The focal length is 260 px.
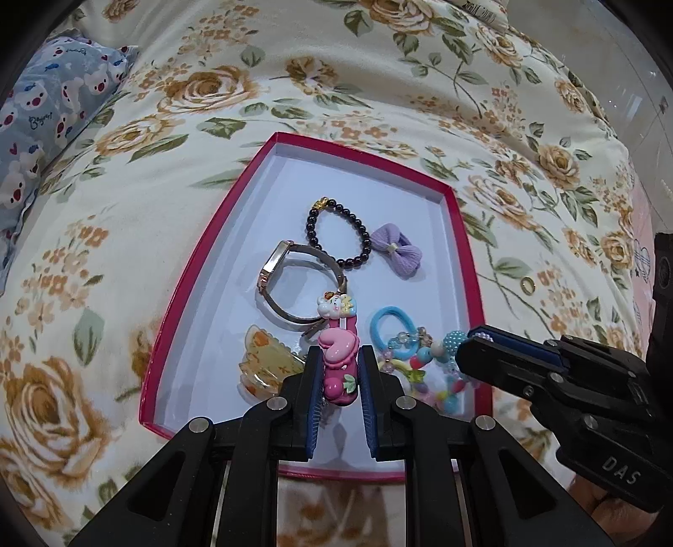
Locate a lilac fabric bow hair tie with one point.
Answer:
(396, 250)

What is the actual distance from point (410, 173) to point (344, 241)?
12.9 cm

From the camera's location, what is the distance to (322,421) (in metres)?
0.142

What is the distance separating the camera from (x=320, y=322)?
169 millimetres

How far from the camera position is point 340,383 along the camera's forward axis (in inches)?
4.23

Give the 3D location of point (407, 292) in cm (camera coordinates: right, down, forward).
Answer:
(5.5, 0.3, 20.7)

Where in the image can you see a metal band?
(294,285)

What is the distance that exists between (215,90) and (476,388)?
55.0 centimetres

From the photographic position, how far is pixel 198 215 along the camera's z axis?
0.203 m

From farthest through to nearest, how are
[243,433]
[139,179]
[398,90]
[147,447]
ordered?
1. [398,90]
2. [139,179]
3. [147,447]
4. [243,433]

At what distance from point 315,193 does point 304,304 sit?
119 millimetres

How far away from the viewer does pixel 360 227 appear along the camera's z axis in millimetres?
224

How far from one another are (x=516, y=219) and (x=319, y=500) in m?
0.425

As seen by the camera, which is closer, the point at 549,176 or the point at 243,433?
the point at 243,433

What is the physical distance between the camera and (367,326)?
182mm

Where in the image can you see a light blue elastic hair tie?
[393, 327]

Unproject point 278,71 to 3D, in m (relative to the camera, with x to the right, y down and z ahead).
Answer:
(-0.112, -0.389, 0.334)

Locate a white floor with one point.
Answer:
(596, 56)

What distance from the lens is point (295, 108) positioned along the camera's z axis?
0.349m

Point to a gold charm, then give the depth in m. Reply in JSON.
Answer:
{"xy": [320, 205], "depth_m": 0.222}

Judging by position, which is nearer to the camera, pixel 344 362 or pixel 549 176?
pixel 344 362

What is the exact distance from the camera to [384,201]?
0.849 ft
